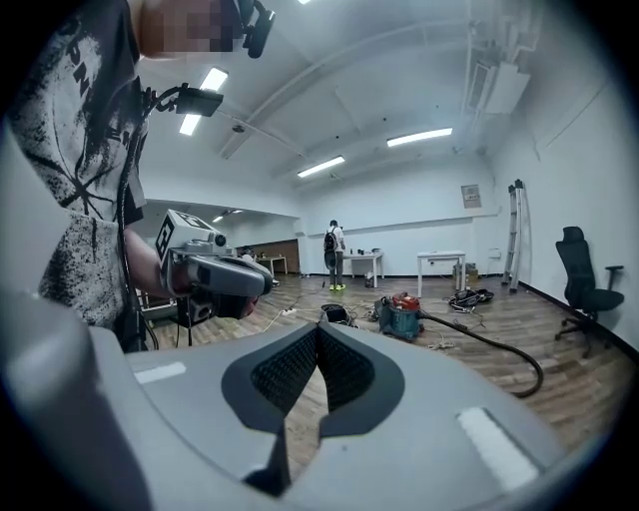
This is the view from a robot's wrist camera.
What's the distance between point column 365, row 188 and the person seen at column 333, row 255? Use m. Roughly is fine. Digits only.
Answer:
2.2
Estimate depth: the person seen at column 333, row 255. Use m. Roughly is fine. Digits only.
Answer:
3.6
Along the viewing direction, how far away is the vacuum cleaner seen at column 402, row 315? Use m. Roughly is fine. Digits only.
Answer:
1.3
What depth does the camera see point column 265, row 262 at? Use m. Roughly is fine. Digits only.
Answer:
6.1
